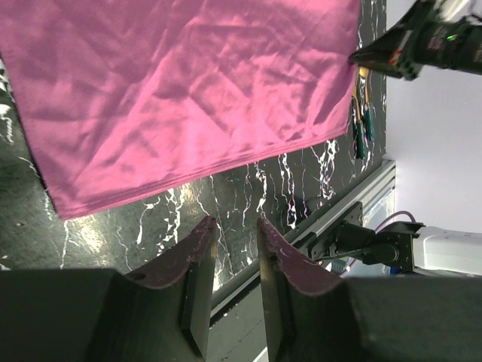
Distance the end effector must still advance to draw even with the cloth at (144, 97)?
15.4 cm
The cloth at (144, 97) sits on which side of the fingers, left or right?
left
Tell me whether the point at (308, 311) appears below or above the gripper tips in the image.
below
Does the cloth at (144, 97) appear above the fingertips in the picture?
yes
